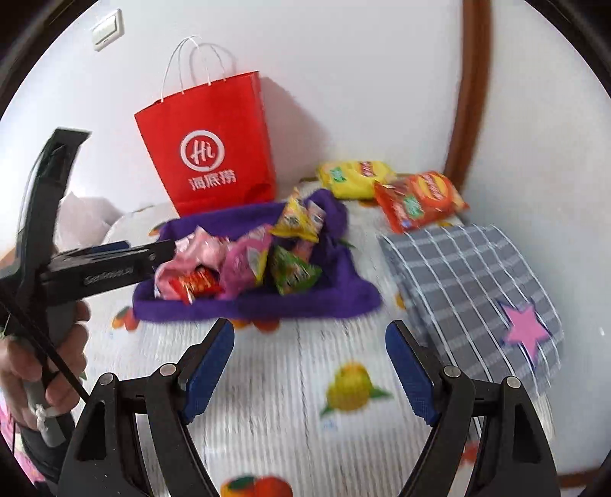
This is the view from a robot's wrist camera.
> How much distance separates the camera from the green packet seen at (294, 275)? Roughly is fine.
12 in
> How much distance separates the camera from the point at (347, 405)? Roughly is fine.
9 in
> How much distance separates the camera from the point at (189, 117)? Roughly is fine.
12 in
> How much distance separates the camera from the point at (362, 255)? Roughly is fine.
15 in
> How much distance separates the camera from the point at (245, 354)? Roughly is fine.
11 in
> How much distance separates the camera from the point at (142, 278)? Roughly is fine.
5 in
